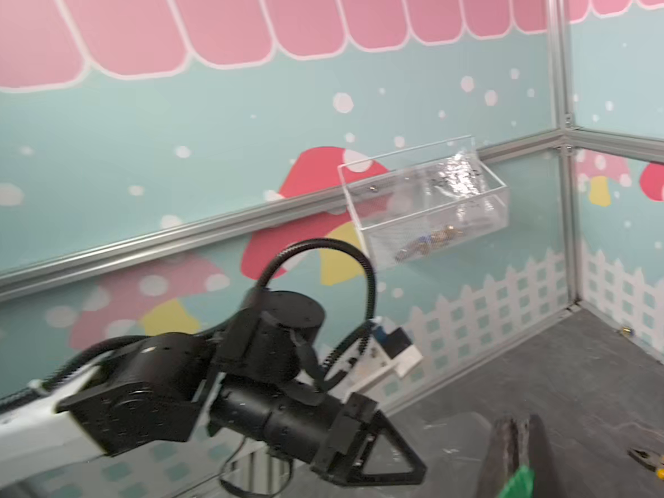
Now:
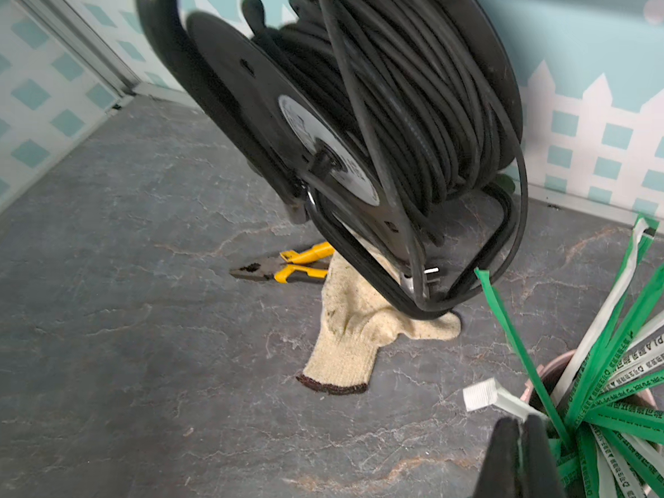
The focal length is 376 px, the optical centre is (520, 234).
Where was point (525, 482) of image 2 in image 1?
on the gripper
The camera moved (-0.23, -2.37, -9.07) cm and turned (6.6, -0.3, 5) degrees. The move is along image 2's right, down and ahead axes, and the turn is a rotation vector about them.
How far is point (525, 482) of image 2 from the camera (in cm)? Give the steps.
In image 1: it moves with the camera, so can't triangulate
Depth by eye ≈ 7.4 cm
